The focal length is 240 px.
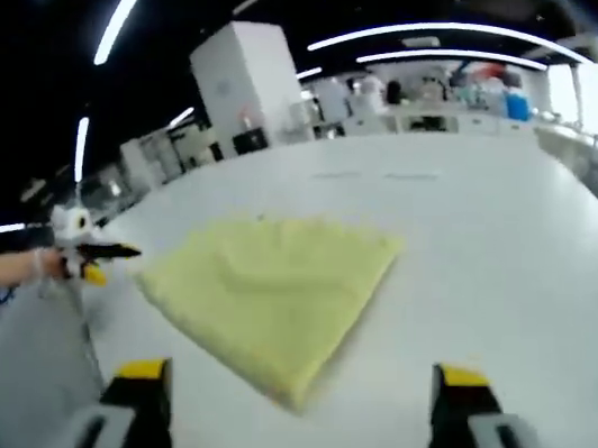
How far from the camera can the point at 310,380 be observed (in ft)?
0.468

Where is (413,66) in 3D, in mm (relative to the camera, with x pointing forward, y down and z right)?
(4597, -4205, 2892)

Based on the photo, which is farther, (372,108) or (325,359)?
(372,108)

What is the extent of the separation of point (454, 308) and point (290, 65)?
12.398 feet

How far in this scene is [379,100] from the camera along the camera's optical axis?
7.388 ft

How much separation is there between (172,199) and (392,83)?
19.487 feet

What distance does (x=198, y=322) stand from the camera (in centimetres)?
22.4

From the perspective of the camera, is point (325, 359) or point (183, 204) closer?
point (325, 359)

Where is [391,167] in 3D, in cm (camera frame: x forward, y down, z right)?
(51.1, -13.6, 21.4)

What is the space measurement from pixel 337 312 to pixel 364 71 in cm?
675.1

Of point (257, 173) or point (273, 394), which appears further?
point (257, 173)

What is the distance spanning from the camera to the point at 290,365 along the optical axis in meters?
0.157

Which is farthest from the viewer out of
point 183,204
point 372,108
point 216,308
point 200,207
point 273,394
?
point 372,108

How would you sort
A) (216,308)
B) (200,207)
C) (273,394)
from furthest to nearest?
(200,207) > (216,308) > (273,394)

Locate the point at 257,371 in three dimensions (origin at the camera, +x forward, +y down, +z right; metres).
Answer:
(0.158, 0.116, -0.033)

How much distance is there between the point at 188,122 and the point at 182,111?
35.7cm

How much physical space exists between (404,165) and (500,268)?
0.379 m

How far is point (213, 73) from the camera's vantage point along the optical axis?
2.647m

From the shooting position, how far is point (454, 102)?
431.3 centimetres

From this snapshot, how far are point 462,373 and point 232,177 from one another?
925mm

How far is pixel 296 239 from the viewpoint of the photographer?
321mm

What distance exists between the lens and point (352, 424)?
0.345 feet

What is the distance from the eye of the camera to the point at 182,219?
606 mm
